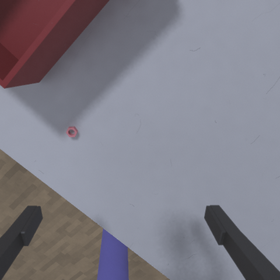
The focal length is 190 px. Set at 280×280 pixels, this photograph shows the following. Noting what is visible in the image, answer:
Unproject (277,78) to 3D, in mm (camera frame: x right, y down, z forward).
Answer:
(129, -58, 192)

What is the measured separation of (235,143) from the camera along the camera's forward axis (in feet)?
0.696

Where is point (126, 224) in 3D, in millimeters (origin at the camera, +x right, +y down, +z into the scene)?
(-17, 106, 239)

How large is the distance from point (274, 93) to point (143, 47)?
0.134 metres

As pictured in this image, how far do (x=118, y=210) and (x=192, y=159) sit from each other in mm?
106

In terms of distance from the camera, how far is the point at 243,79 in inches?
7.45

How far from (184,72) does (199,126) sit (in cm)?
5.6

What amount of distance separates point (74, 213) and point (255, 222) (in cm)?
118.8

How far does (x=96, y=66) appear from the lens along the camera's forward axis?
0.566 feet

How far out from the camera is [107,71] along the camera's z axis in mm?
175

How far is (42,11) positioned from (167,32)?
4.13 inches

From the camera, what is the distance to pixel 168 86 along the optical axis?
0.185 metres

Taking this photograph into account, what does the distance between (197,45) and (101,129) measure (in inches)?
4.63

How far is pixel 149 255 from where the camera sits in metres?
0.261

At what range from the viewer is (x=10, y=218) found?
1198 mm

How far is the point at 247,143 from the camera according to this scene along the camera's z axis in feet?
0.700

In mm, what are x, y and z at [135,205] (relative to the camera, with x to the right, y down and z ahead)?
(-6, 78, 230)

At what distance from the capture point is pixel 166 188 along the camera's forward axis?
225 mm
